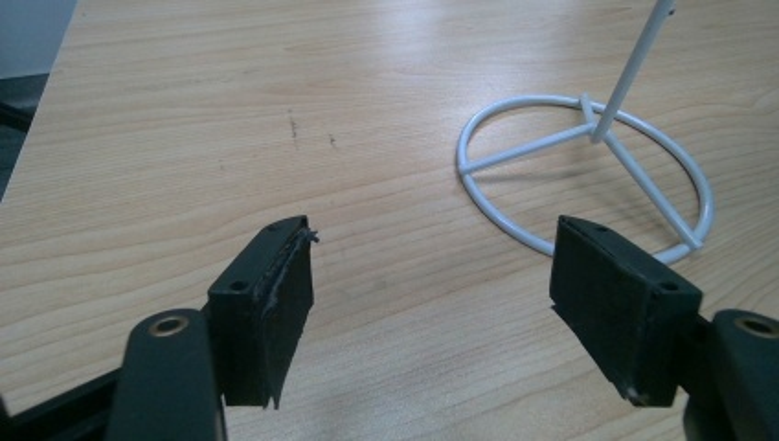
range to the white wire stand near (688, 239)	18.4 cm
